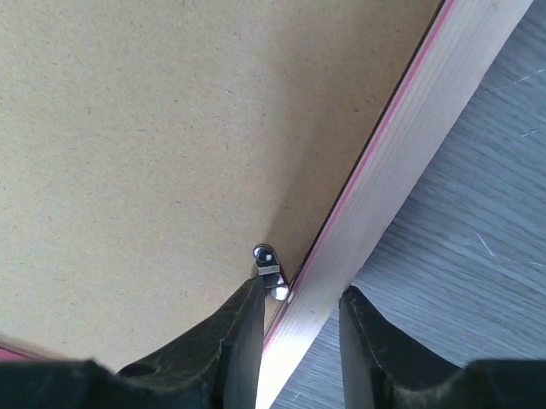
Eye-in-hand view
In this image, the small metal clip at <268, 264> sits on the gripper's left.
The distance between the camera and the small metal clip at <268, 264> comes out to 14.1 centimetres.
